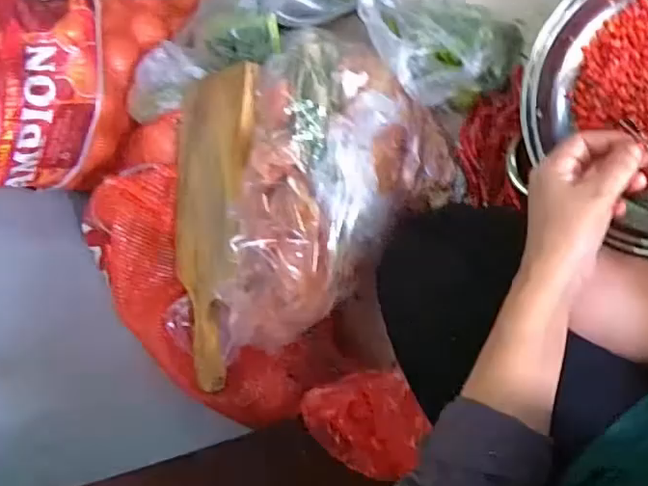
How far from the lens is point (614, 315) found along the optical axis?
415mm

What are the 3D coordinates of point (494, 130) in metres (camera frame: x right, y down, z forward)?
(0.170, -0.115, 0.575)

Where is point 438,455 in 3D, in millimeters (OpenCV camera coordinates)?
(71, 147, 387)

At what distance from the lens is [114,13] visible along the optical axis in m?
0.746

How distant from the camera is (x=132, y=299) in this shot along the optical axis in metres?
0.681

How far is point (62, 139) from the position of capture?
72.7 centimetres

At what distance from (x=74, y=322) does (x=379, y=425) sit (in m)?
0.382

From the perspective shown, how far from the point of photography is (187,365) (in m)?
0.661

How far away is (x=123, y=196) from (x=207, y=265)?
14.4cm

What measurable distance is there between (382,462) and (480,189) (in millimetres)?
318

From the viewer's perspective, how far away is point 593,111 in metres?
0.499

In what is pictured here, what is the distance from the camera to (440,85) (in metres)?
0.556

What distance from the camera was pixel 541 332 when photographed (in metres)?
0.385

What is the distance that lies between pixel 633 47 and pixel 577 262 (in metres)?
0.246

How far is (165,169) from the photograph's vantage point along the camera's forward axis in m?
0.695

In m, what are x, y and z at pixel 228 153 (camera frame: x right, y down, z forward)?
(-0.098, -0.086, 0.590)
